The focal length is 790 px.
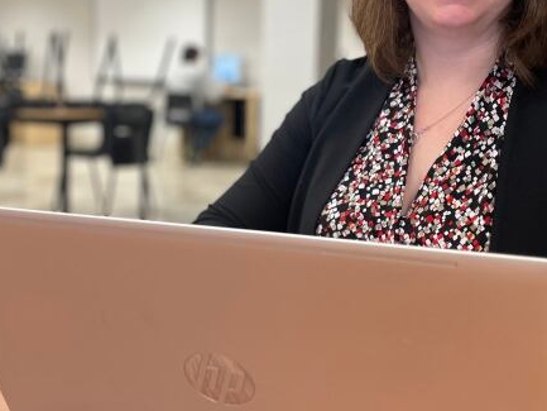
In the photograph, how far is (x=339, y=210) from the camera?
1.05 meters

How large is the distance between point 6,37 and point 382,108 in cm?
1139

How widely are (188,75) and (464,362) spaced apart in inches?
337

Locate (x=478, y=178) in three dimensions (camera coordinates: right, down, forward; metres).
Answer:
(0.25, -0.03, 1.00)

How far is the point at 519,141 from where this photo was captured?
98 cm

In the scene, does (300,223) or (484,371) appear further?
(300,223)

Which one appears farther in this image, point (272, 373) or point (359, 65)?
point (359, 65)

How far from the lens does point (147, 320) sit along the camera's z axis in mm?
595

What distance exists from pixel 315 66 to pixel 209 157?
3.89m

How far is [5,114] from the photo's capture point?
16.6ft

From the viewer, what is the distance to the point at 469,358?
53cm

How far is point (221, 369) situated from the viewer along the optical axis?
60 centimetres

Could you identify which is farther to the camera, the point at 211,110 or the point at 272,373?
the point at 211,110

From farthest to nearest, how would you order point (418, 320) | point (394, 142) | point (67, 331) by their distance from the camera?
point (394, 142), point (67, 331), point (418, 320)

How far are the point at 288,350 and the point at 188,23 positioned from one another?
9.88 m

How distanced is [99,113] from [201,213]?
13.6 ft

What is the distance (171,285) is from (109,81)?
1093 cm

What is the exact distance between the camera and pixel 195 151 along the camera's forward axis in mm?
8269

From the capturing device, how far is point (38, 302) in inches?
24.9

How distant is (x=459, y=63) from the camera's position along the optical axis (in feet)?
3.56

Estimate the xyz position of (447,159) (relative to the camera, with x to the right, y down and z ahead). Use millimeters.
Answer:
(221, -58, 1018)

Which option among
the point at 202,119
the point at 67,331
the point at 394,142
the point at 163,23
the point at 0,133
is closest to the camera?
the point at 67,331

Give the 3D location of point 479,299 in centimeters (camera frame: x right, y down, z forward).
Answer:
(13, 6, 50)
